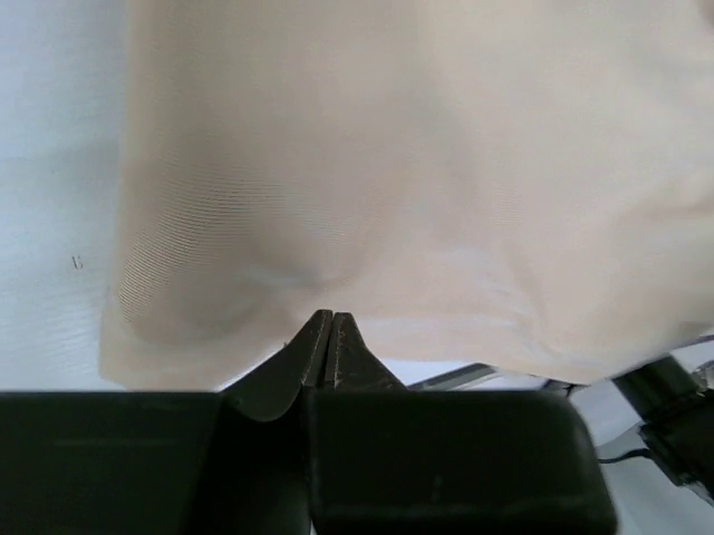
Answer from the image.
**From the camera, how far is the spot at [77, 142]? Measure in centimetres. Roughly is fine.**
That's 12 cm.

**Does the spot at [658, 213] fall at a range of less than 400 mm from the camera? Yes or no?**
Yes

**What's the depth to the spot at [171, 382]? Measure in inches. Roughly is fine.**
Looks like 8 in.

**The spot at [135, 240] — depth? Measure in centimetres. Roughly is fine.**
I'd estimate 15 cm.

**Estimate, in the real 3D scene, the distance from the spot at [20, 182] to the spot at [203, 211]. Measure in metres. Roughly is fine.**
Estimated: 0.05 m.

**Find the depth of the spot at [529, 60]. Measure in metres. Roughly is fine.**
Estimated at 0.15 m.

